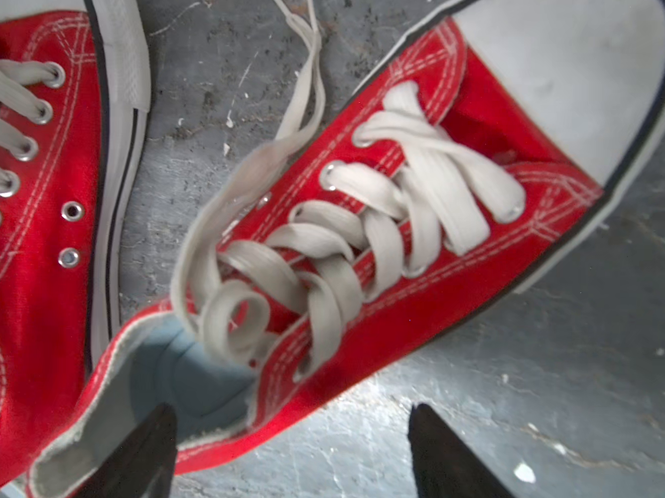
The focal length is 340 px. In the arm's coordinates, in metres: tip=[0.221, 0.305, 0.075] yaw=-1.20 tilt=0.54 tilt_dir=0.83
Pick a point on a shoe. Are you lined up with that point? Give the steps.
Shoe: pixel (340, 246)
Where the gripper would land: (310, 396)
Offset right in the picture ≈ 0.010 m
Offset up in the picture ≈ 0.044 m
Picture right, in the arm's axes = (cos(yaw), sin(yaw)) = (cos(-1.20), sin(-1.20)) = (0.362, -0.932)
Picture up, in the arm's axes = (-sin(yaw), cos(yaw)) = (0.932, 0.362)
Move = offset right * picture right + offset up * picture up = 0.010 * (0.362, -0.932) + 0.044 * (0.932, 0.362) = (0.045, 0.007) m
Goal = tip + move = (0.221, 0.305) + (0.045, 0.007) = (0.266, 0.312) m
Length of the move = sqrt(0.045^2 + 0.007^2) = 0.046 m
Lined up (within 0.02 m)? 0.046 >= 0.02, so no
